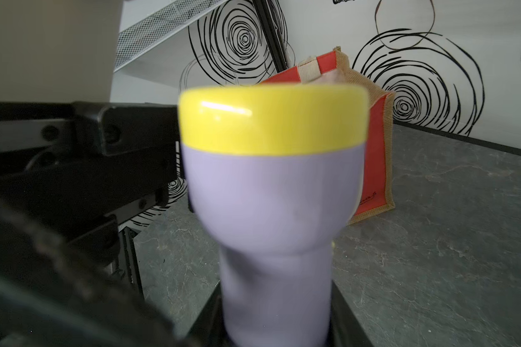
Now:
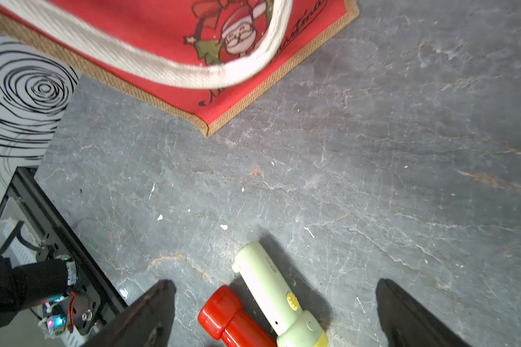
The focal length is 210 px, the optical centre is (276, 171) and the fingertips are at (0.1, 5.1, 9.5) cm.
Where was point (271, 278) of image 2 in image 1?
out of view
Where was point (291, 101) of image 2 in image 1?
[341, 247]
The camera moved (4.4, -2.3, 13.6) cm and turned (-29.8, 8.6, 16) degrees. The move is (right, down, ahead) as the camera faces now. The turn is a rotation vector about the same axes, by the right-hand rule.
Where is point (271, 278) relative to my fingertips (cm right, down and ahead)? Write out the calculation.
Match in image 1: out of view, so can't triangulate
Estimated depth ≈ 22.2 cm
Right of the camera ≈ -0.5 cm
Down from the camera ≈ 10.6 cm
Offset = (right, down, depth) − fingertips = (-0.5, 10.6, 22.2) − (0.1, 5.1, 9.5) = (-0.6, 5.5, 12.7) cm
Between the fingers? no
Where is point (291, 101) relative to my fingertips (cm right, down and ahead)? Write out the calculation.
Match in image 1: (341, 247)
Lens distortion: small, but non-square pixels can throw off triangulation
Estimated depth ≈ 27.6 cm
Right of the camera ≈ 2.0 cm
Down from the camera ≈ -8.6 cm
Offset = (right, down, depth) − fingertips = (2.0, -8.6, 27.6) − (0.1, 5.1, 9.5) = (1.9, -13.7, 18.1) cm
Between the fingers? no
